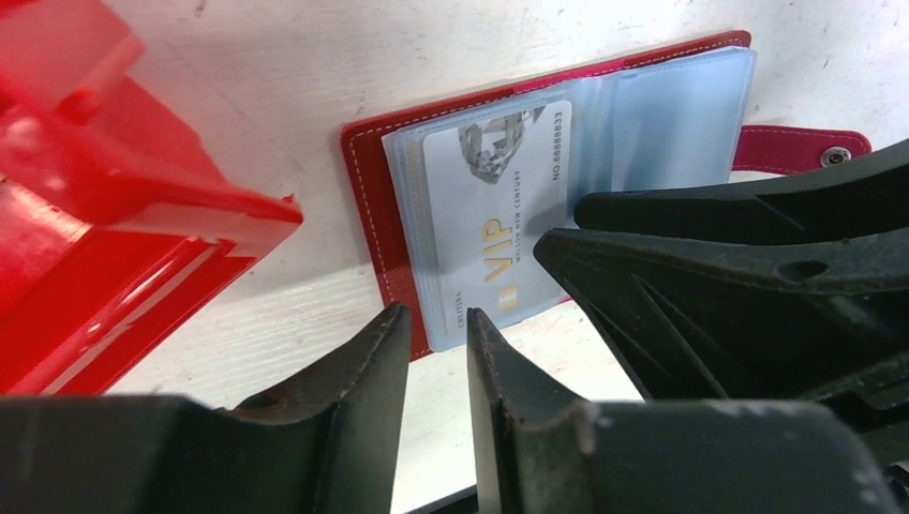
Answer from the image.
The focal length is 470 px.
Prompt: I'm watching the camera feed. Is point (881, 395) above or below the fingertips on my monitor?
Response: Below.

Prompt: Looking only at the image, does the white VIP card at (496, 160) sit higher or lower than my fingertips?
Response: Higher.

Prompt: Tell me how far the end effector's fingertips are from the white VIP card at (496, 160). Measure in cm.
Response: Around 5.6 cm.

